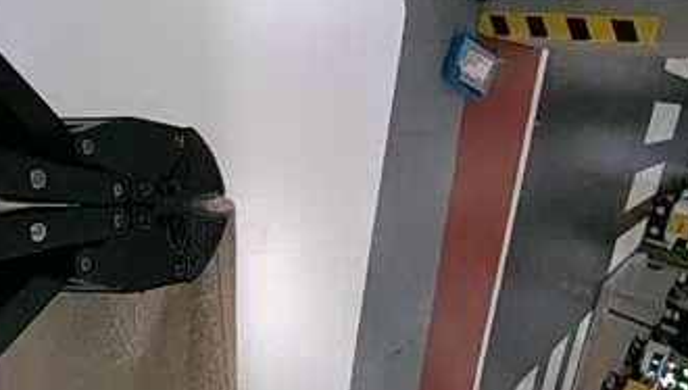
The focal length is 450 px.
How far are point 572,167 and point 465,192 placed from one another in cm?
182.0

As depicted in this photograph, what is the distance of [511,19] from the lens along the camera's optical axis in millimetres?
2083

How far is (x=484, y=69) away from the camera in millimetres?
2135

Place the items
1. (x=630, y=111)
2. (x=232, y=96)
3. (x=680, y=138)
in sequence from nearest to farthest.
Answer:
(x=232, y=96)
(x=630, y=111)
(x=680, y=138)

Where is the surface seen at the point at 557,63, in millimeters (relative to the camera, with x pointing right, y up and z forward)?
(1485, 914, 3045)

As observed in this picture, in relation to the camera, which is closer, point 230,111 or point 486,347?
point 230,111

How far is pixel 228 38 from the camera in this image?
50.7 centimetres

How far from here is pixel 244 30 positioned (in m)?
0.517

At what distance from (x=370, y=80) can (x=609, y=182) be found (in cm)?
520.1

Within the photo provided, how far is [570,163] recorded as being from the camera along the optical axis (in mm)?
3759

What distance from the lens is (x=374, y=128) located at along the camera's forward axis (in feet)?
2.275

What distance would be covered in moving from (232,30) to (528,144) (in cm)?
290.8

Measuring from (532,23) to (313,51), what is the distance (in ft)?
5.915

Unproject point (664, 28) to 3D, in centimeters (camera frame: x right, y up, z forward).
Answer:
(124.0, 64.8, 166.4)

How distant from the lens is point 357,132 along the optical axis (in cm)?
67.1

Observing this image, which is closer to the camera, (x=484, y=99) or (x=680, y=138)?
(x=484, y=99)

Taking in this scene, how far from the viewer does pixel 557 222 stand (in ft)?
12.903

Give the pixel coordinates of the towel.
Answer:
[121, 363]
